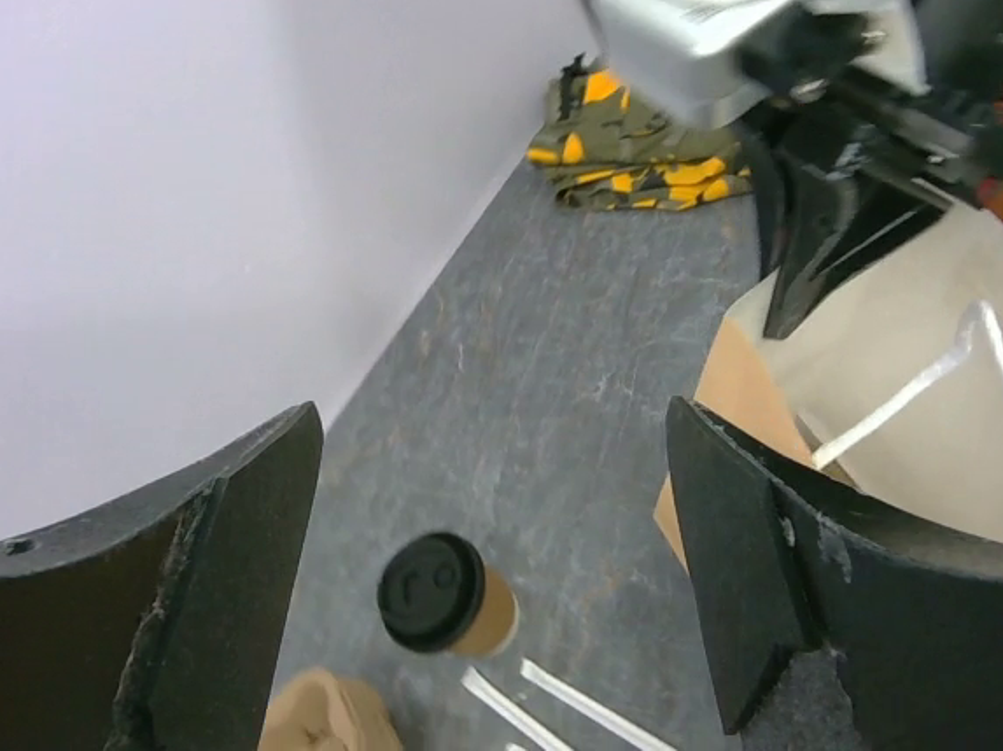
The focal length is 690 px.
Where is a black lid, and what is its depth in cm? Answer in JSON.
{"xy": [433, 583], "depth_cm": 50.3}
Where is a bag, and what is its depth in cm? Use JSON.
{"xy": [939, 268], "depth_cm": 26.5}
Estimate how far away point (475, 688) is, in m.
0.55
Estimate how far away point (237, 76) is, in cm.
65.4
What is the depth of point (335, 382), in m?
0.82
